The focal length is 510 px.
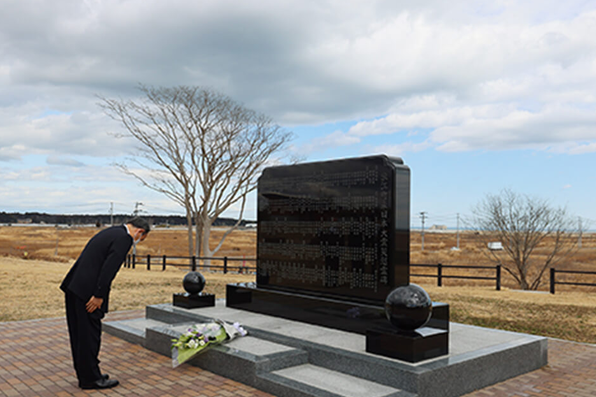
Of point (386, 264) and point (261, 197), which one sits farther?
point (261, 197)

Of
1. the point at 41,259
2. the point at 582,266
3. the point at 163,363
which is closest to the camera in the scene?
the point at 163,363

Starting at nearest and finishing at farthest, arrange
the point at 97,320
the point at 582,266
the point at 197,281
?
the point at 97,320
the point at 197,281
the point at 582,266

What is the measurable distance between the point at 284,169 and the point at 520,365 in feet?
16.9

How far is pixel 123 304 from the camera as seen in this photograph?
518 inches

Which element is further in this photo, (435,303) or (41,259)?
(41,259)

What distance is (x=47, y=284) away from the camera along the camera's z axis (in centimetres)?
1748

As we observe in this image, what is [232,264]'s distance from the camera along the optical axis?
44.4 meters

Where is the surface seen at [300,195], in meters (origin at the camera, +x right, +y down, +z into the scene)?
(0.04, -0.04, 9.44)

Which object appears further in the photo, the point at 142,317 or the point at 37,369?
the point at 142,317

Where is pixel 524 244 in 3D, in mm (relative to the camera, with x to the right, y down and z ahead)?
(11500, 2358, 26905)

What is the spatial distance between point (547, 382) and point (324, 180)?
14.6 feet

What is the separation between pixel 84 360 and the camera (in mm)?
5926

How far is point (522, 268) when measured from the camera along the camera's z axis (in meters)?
26.1

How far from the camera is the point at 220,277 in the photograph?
2300cm

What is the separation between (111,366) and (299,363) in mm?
2653

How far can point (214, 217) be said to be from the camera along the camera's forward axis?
3153cm

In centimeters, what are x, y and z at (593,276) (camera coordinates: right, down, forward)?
(2032, 544, 3667)

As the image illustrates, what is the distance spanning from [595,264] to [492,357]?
47.6 m

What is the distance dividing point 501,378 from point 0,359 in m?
7.09

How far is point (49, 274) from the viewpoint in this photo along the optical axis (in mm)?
21379

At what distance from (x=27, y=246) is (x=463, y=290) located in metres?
62.8

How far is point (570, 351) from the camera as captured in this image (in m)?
9.03
